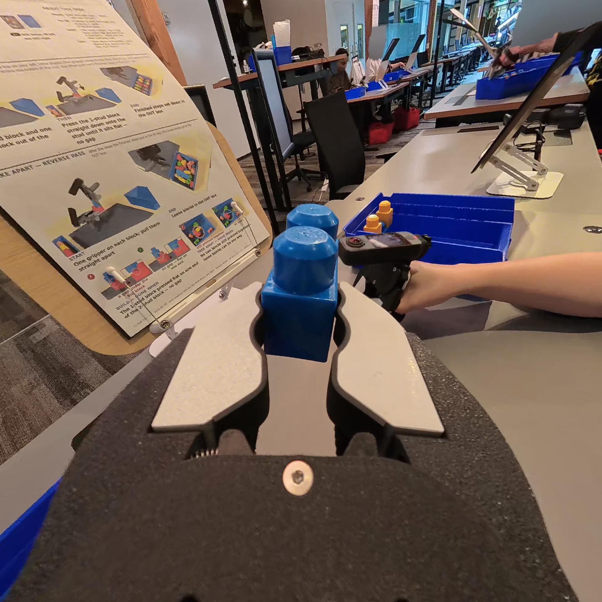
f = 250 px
- Which lies at the greater depth: the raised blue two-stud block @ x=299, y=293 or the surface at x=420, y=153?
1. the raised blue two-stud block @ x=299, y=293
2. the surface at x=420, y=153
- 2
- Is the surface at x=19, y=276 or the surface at x=385, y=346 the nearer one?
1. the surface at x=19, y=276
2. the surface at x=385, y=346
- 2
- I'd like the distance from the camera to the surface at x=31, y=69.
1. 9 centimetres
2. 5 centimetres
3. 16 centimetres
4. 28 centimetres
- 4
- Which of these is closer to the viewer: the surface at x=59, y=428 or the surface at x=397, y=75?
1. the surface at x=397, y=75
2. the surface at x=59, y=428
- 2
- For this image, determine the depth of the surface at x=600, y=49.
1. 887 centimetres
2. 264 centimetres
3. 144 centimetres
4. 484 centimetres
- 3
